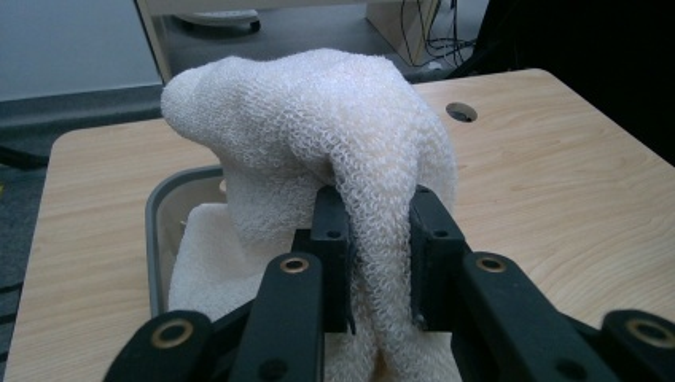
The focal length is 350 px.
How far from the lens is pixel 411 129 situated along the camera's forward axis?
9.7 centimetres

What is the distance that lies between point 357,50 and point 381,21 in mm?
264

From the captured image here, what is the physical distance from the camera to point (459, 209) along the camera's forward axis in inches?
16.09

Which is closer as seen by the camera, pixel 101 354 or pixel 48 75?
pixel 101 354

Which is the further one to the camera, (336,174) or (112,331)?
(112,331)

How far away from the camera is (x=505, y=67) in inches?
57.43

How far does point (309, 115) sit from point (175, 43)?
183.0cm

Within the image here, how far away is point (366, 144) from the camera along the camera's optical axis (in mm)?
90

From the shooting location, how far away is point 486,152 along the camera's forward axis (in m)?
0.479

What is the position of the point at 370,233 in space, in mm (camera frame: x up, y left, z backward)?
(-11, -8, -89)

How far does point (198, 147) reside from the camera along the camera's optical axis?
42.9 centimetres

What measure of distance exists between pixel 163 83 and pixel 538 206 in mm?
1367

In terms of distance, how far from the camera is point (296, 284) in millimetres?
65

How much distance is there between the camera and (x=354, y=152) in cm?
9.0

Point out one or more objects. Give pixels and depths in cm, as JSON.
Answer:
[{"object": "grey bin", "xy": [155, 239], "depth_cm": 24.7}, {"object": "bench", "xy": [557, 183], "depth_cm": 45.3}, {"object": "white towel", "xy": [319, 136], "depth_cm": 9.1}]

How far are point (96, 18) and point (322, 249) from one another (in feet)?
4.595

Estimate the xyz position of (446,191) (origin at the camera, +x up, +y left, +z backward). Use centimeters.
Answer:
(0.0, -4.1, -12.9)

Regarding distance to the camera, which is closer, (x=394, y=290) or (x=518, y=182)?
(x=394, y=290)
